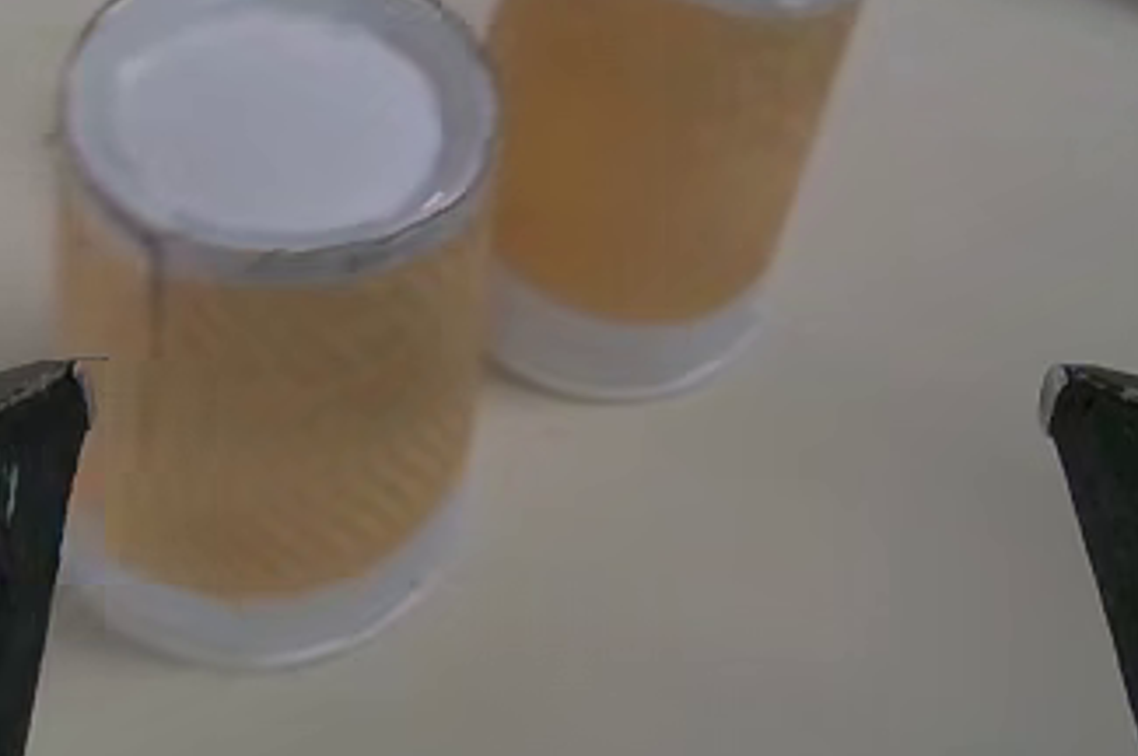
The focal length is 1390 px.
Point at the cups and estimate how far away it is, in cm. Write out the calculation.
Location: (271, 309)
Opposite edges: (61, 309), (484, 309)
Apparent size = 484 − 61 = 423 px
True size ≈ 5.4 cm
Depth = focal length × true size ÷ apparent size = 1390 × 5.4 ÷ 423 = 17.7 cm
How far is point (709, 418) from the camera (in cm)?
24.7
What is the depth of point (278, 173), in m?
0.162
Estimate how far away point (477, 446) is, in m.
0.237
